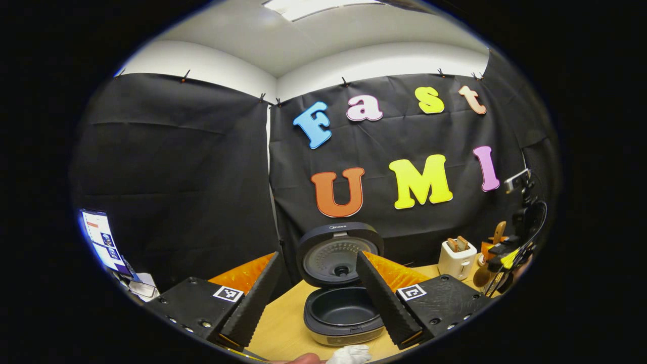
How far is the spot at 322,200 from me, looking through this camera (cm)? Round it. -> Close to 91 cm.
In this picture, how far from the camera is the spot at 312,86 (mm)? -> I'd say 1385 mm.
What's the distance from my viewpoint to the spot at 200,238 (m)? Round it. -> It's about 0.56 m away.
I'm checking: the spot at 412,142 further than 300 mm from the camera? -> Yes
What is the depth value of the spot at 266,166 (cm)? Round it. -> 101 cm from the camera.
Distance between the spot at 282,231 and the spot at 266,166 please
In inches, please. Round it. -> The distance is about 19 in.
